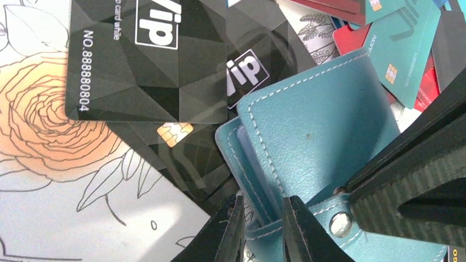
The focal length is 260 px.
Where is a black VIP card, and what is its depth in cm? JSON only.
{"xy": [147, 51], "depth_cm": 9.5}
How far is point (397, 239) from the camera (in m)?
0.110
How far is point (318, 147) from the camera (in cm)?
10.1
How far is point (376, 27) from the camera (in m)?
0.153
